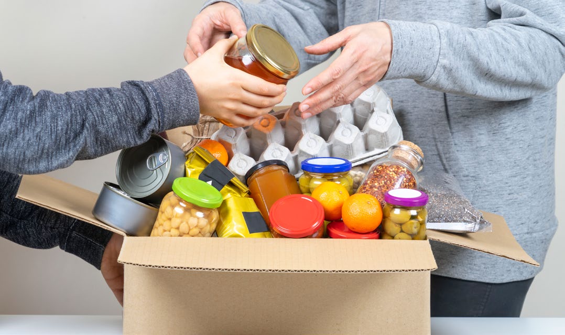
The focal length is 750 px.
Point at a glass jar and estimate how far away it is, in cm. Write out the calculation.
Pixel: (263, 57)
Edges: (224, 58), (296, 56)
Size in pixels = sqrt((296 - 224)^2 + (58 - 56)^2) = 72 px
Physical size ≈ 10.5 cm
Distance from the camera = focal length * physical size / size in pixels = 750 * 10.5 / 72 = 109.4 cm
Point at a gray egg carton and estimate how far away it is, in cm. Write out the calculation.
Pixel: (315, 134)
Edges: (227, 150), (397, 121)
Size in pixels = sqrt((397 - 227)^2 + (150 - 121)^2) = 172 px
Physical size ≈ 28.7 cm
Distance from the camera = focal length * physical size / size in pixels = 750 * 28.7 / 172 = 125.1 cm
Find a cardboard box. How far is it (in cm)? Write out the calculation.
Pixel: (274, 278)
Edges: (17, 195), (535, 262)
Size in pixels = sqrt((535 - 17)^2 + (262 - 195)^2) = 522 px
Physical size ≈ 66.1 cm
Distance from the camera = focal length * physical size / size in pixels = 750 * 66.1 / 522 = 95.0 cm
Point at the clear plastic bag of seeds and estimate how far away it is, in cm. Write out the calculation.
Pixel: (450, 205)
Edges: (420, 173), (475, 232)
Size in pixels = sqrt((475 - 420)^2 + (232 - 173)^2) = 81 px
Physical size ≈ 11.6 cm
Distance from the camera = focal length * physical size / size in pixels = 750 * 11.6 / 81 = 107.4 cm
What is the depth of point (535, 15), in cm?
119.6
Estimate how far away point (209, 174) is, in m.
1.095
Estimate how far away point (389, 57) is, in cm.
115.8
